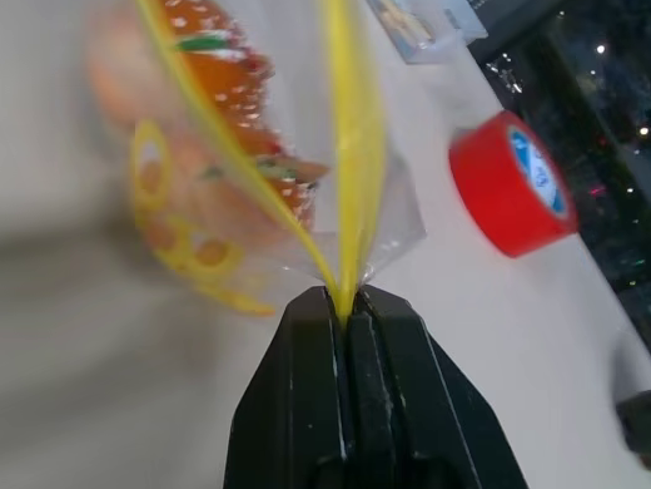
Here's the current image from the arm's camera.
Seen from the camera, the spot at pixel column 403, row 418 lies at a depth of 2.4 inches.
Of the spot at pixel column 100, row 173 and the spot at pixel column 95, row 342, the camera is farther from the spot at pixel column 100, row 173.
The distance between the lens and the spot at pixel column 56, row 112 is 6.0 inches.
